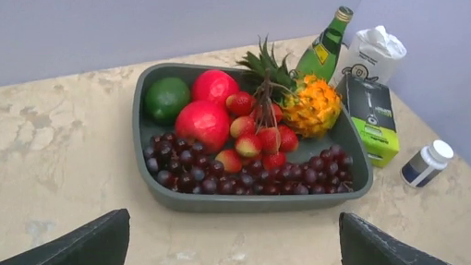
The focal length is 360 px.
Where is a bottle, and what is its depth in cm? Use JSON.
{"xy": [432, 158], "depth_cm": 60.1}
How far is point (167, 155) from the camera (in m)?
0.475
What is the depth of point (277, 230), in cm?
51.4
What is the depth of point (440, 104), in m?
0.803
